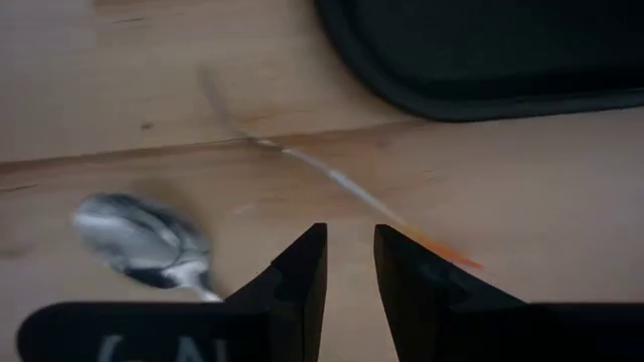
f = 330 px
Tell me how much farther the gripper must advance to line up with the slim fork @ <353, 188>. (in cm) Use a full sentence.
The approach-axis offset between the TCP and the slim fork @ <353, 188> is 6.3 cm.
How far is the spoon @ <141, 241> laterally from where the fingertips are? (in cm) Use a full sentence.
To line the gripper up with the spoon @ <141, 241>, it needs to move 9.6 cm left.
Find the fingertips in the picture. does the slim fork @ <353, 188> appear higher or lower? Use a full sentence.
The slim fork @ <353, 188> is higher in the picture.
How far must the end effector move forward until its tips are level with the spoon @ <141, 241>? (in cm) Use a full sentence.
Ignoring sideways offset, the spoon @ <141, 241> is ahead of the fingertips along the gripper's pointing direction by 3.7 cm.
